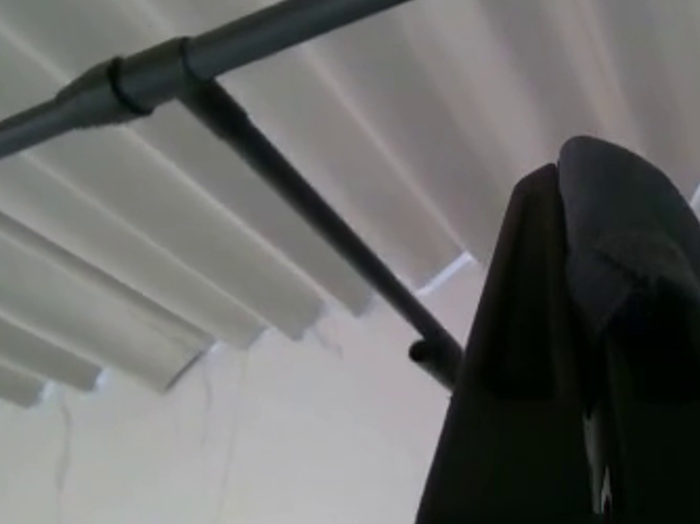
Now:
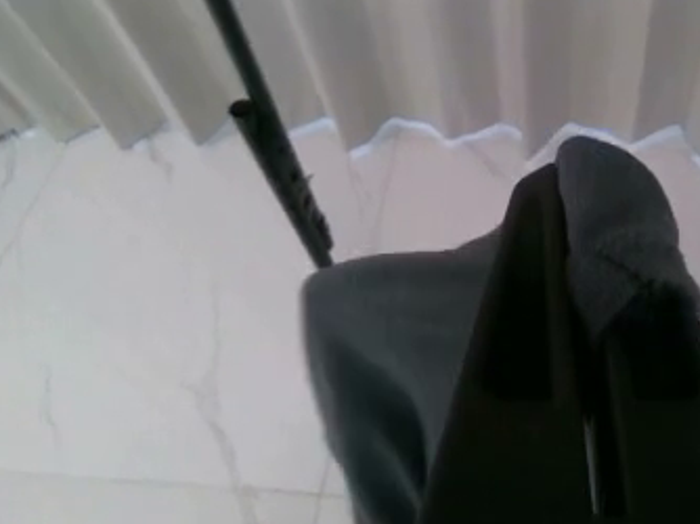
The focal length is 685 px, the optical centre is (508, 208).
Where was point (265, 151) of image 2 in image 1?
[448, 376]
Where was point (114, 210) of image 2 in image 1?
[304, 402]
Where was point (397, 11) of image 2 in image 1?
[502, 143]
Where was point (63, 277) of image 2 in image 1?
[280, 480]
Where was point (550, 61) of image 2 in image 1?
[665, 139]
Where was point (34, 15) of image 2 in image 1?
[192, 256]
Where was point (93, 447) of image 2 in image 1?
out of view
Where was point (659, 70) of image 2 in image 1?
out of view
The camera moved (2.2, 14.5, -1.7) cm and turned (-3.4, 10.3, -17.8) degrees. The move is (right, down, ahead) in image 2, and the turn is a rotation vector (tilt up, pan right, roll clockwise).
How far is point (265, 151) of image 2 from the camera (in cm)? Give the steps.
Match in image 1: (448, 376)
Lens distortion: small
Corrected for the turn = (448, 376) rotated by (3.4, -10.3, 17.8) degrees = (280, 293)
Disparity in y = 293 - 151 = 142 px
Pixels from centre = 293 - 208 = 85 px
Depth = (focal length · move down - pixels from centre · move ahead) / disparity = (685 · 14.5 - 85 · (-1.7)) / 142 = (9932.5 - (-144.5)) / 142 = 10077 / 142 = 71.0 cm
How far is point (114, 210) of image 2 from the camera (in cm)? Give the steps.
Match in image 1: (304, 402)
Lens distortion: small
Corrected for the turn = (304, 402) rotated by (3.4, -10.3, 17.8) degrees = (118, 277)
Disparity in y = 277 - 210 = 67 px
Pixels from centre = 277 - 208 = 69 px
Depth = (focal length · move down - pixels from centre · move ahead) / disparity = (685 · 14.5 - 69 · (-1.7)) / 67 = (9932.5 - (-117.3)) / 67 = 10049.8 / 67 = 150.0 cm
